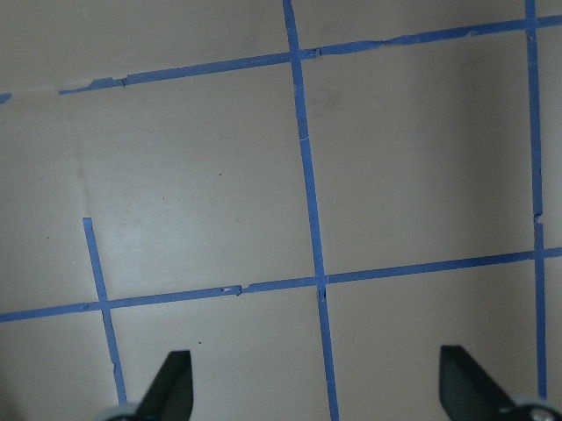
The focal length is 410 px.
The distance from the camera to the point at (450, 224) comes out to forty-four centimetres.
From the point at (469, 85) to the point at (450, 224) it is fifteen centimetres.
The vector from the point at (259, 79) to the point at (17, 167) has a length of twenty-eight centimetres.
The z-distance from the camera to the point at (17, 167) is forty-four centimetres.
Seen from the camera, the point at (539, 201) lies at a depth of forty-three centimetres.
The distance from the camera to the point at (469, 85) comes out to forty-two centimetres.
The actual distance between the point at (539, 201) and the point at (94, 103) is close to forty-eight centimetres.
